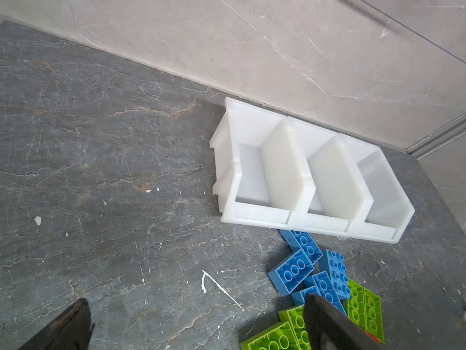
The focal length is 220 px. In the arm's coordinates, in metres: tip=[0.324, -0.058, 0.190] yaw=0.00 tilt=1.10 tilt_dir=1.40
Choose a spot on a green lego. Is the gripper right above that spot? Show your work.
Green lego: pixel (272, 348)
Going straight down, the gripper lands at: (143, 337)
Error right in the picture ~ 0.148 m
Error up in the picture ~ -0.010 m
Picture right, in the arm's axes = (cos(yaw), sin(yaw)) = (cos(0.00), sin(0.00)) = (1.000, 0.000)
Picture up, in the arm's axes = (-sin(yaw), cos(yaw)) = (0.000, 1.000)
Move = error right * picture right + error up * picture up = 0.148 * (1.000, 0.000) + (-0.010) * (0.000, 1.000) = (0.148, -0.010) m
Goal = tip + move = (0.324, -0.058) + (0.148, -0.010) = (0.472, -0.068) m
Distance to move = sqrt(0.148**2 + (-0.010)**2) = 0.148 m
Lined up (within 0.02 m)? 0.148 >= 0.02, so no
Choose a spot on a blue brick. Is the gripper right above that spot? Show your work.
Blue brick: pixel (298, 240)
Going straight down, the gripper lands at: (143, 337)
Error right in the picture ~ 0.217 m
Error up in the picture ~ 0.119 m
Picture right, in the arm's axes = (cos(yaw), sin(yaw)) = (cos(0.00), sin(0.00)) = (1.000, 0.000)
Picture up, in the arm's axes = (-sin(yaw), cos(yaw)) = (0.000, 1.000)
Move = error right * picture right + error up * picture up = 0.217 * (1.000, 0.000) + 0.119 * (0.000, 1.000) = (0.217, 0.119) m
Goal = tip + move = (0.324, -0.058) + (0.217, 0.119) = (0.541, 0.061) m
Distance to move = sqrt(0.217**2 + 0.119**2) = 0.247 m
Lined up (within 0.02 m)? 0.247 >= 0.02, so no
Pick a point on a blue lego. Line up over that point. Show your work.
Blue lego: pixel (294, 268)
Going straight down, the gripper lands at: (143, 337)
Error right in the picture ~ 0.200 m
Error up in the picture ~ 0.078 m
Picture right, in the arm's axes = (cos(yaw), sin(yaw)) = (cos(0.00), sin(0.00)) = (1.000, 0.000)
Picture up, in the arm's axes = (-sin(yaw), cos(yaw)) = (0.000, 1.000)
Move = error right * picture right + error up * picture up = 0.200 * (1.000, 0.000) + 0.078 * (0.000, 1.000) = (0.200, 0.078) m
Goal = tip + move = (0.324, -0.058) + (0.200, 0.078) = (0.524, 0.020) m
Distance to move = sqrt(0.200**2 + 0.078**2) = 0.215 m
Already lined up (within 0.02 m)? 0.215 >= 0.02, so no
